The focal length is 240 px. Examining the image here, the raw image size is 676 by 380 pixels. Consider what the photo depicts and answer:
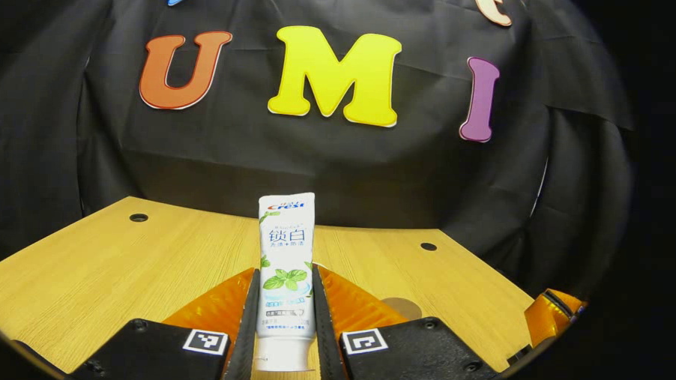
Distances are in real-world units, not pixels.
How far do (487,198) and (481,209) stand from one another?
4.7 centimetres

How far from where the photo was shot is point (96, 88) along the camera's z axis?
384mm

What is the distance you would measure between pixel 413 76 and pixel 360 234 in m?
0.53

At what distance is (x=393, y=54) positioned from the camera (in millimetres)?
569

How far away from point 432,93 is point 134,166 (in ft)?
2.97

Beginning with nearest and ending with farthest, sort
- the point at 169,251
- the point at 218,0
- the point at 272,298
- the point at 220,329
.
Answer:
the point at 220,329 → the point at 272,298 → the point at 169,251 → the point at 218,0

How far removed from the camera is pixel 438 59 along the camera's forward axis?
57.9 cm

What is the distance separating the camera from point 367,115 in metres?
0.61

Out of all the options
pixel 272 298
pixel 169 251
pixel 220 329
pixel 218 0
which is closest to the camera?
pixel 220 329

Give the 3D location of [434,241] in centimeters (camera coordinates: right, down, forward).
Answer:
(31.2, 18.5, 70.7)

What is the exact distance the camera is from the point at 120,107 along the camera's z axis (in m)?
0.45

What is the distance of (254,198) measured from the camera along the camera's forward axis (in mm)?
621

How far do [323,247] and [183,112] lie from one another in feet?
1.78

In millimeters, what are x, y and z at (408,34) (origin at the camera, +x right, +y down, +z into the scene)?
(242, -511, 559)

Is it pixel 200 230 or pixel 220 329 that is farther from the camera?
pixel 200 230

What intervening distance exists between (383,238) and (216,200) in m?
0.49

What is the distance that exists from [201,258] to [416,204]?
0.62 meters

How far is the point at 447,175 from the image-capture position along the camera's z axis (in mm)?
703

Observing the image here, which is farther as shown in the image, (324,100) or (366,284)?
(324,100)

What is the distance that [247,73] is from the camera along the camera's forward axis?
533 millimetres

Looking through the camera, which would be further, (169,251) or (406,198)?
(406,198)

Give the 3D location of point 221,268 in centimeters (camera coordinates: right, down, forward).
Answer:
(-21.1, 17.4, 39.2)

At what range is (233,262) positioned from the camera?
0.42 meters
